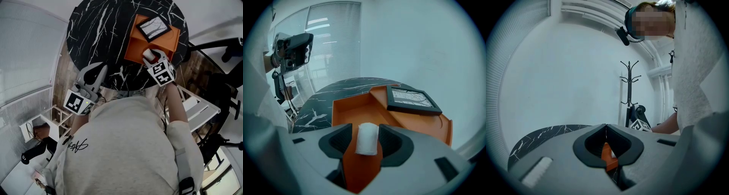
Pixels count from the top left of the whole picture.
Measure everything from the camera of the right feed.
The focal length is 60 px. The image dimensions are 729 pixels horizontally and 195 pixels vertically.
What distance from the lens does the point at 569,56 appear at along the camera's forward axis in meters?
0.66

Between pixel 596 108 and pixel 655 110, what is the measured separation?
1969 mm

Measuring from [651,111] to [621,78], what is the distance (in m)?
1.42

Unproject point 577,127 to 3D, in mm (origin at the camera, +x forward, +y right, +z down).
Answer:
(562, -327, 355)

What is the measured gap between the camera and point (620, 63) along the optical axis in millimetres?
1060

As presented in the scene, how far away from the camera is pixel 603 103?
0.83 metres

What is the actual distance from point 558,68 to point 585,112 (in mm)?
698

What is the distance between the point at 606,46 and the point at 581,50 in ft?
1.77

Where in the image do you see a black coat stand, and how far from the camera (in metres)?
(629, 88), 0.829 metres

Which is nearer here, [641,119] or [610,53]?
[641,119]

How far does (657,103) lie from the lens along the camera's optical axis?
5.123 ft

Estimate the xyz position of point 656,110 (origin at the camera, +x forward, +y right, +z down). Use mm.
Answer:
(1523, 1665, 473)

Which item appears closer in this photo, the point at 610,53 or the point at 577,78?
the point at 577,78

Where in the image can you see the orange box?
(608,156)

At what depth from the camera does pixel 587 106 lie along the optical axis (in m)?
0.72

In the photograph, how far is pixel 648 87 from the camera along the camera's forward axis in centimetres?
149.3

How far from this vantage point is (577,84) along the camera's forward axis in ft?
2.25

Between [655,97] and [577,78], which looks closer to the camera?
[577,78]

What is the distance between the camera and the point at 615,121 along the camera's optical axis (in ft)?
2.91
